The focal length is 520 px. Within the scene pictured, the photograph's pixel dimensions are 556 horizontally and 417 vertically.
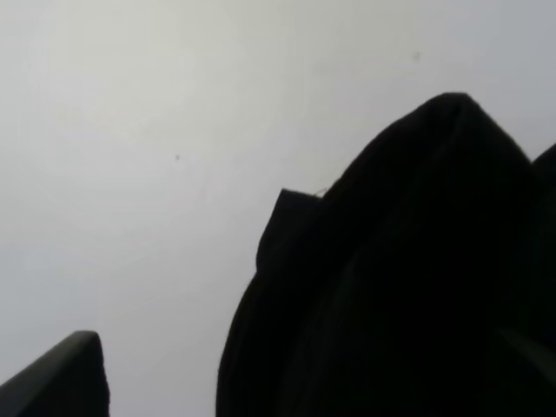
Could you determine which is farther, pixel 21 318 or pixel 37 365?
pixel 21 318

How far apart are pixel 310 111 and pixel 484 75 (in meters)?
0.080

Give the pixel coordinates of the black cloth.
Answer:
(408, 260)

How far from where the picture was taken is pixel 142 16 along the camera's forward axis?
1.006 feet

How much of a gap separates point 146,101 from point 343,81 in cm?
10.8

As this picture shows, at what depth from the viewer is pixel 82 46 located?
0.313 m

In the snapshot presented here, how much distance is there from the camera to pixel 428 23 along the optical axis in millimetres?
252

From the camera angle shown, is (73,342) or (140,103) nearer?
(73,342)

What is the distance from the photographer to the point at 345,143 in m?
0.245

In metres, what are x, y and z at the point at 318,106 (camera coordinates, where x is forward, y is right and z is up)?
(0.256, 0.021, 0.052)

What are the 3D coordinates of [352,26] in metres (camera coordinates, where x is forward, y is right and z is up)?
(0.264, 0.038, 0.093)

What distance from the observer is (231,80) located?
0.904 feet

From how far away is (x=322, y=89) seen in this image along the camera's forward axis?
0.846 ft

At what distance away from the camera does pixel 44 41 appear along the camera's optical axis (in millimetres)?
323

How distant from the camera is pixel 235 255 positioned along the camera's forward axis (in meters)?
0.244

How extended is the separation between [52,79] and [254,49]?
12.5 centimetres

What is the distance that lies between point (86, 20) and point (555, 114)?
26.1 cm

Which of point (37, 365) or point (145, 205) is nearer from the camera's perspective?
point (37, 365)
